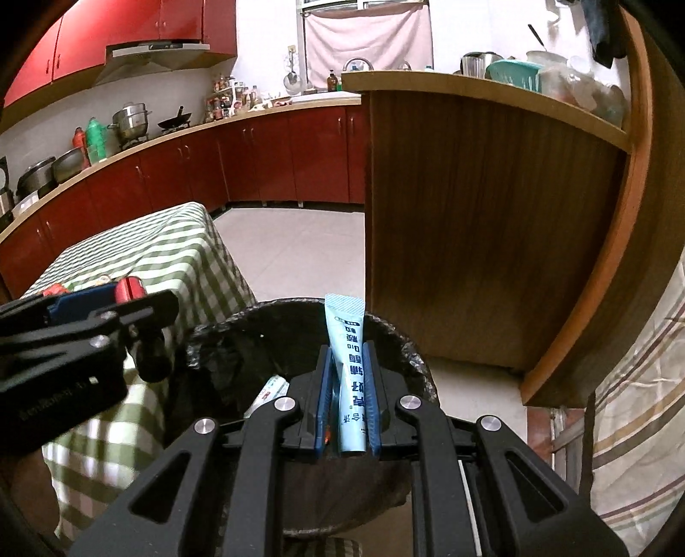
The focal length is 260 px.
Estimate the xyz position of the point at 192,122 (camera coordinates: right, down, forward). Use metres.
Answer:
(-1.381, -1.482, 1.702)

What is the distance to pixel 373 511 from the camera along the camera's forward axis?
0.121m

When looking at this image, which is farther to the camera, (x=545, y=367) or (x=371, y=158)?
(x=545, y=367)

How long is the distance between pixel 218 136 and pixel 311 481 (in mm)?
2173

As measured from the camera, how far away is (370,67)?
150.3 centimetres

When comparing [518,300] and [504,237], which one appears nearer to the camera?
[504,237]

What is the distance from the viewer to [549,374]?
1.729ft

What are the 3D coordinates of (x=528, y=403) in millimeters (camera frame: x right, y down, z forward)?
(569, 360, 618)

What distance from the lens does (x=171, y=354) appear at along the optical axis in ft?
0.559

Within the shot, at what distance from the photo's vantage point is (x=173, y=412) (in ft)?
0.517

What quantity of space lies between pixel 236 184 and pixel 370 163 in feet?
5.830

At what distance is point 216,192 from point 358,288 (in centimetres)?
148.0

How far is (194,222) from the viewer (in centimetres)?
31.3

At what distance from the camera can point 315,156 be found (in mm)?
1564

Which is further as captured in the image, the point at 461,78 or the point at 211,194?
the point at 211,194

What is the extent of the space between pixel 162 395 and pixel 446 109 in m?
0.536

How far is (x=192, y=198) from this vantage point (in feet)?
5.184

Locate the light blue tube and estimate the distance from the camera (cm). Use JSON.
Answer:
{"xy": [349, 364], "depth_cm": 11.2}
